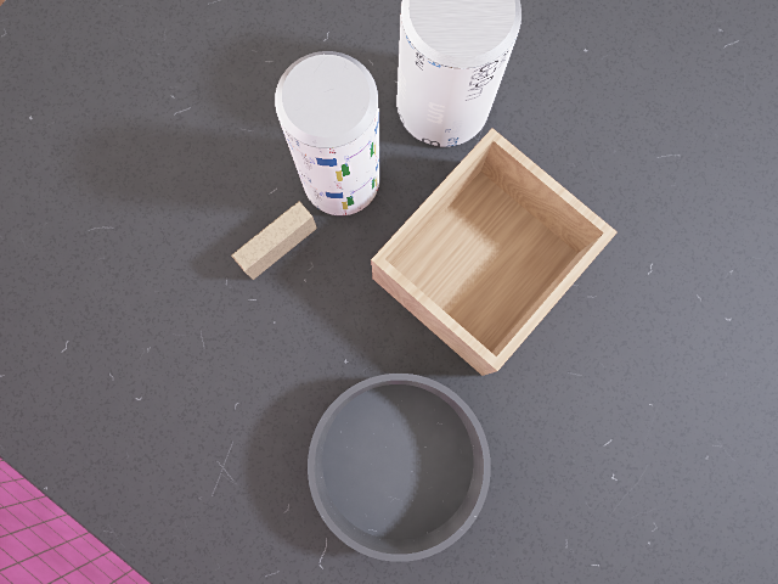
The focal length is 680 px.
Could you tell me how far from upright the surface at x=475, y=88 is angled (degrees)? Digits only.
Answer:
0
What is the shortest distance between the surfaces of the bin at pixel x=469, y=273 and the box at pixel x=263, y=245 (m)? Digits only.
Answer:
0.05
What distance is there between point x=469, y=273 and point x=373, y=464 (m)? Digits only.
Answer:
0.14
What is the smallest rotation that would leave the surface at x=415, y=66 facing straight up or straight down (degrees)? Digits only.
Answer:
90
